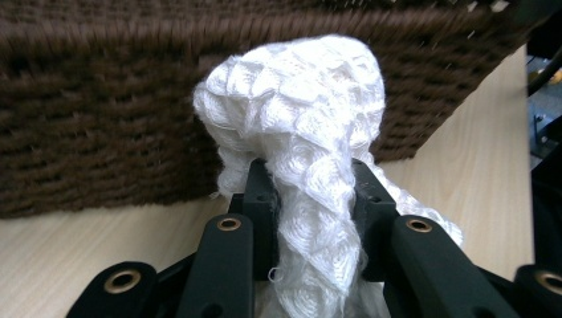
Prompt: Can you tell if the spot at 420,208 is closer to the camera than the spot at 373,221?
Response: No.

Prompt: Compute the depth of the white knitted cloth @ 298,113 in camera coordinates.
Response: 0.078 meters.

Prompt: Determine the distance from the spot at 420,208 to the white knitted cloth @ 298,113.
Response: 0.054 meters.

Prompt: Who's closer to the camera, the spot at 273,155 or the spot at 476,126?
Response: The spot at 273,155.

